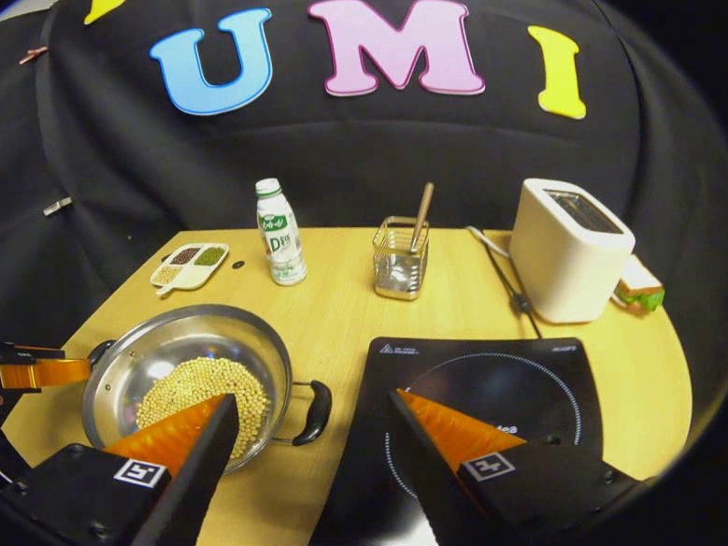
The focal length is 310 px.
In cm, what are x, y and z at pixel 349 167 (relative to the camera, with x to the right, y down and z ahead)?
(-3.0, -29.6, 70.6)

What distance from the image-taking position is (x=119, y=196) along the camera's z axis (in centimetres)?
61.7

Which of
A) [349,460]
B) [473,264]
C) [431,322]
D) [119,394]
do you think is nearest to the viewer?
[349,460]

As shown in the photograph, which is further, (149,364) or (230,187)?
(230,187)

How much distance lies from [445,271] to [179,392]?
0.481m

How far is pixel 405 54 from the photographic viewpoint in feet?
1.679

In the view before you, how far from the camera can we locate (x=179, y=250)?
61.9 cm

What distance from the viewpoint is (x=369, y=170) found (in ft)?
2.323

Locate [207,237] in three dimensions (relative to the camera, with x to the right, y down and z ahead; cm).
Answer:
(-40.6, -10.5, 70.7)

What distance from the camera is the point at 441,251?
23.25 inches

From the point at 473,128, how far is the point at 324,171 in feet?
1.308

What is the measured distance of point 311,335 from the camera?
425 millimetres

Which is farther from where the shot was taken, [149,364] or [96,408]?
[149,364]

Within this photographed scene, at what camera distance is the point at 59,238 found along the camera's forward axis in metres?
0.557

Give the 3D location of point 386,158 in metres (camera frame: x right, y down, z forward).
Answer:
(0.064, -0.314, 0.685)

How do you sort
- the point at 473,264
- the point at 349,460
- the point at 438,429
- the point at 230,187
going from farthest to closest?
the point at 230,187
the point at 473,264
the point at 349,460
the point at 438,429

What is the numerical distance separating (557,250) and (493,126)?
44.2 centimetres

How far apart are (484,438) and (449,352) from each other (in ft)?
0.766

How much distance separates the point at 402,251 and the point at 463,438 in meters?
0.352

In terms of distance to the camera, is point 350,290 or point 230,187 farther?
point 230,187

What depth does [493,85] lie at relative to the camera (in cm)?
53.9

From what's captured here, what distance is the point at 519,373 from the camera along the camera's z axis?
28.8 centimetres

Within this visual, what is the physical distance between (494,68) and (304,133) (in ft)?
1.724
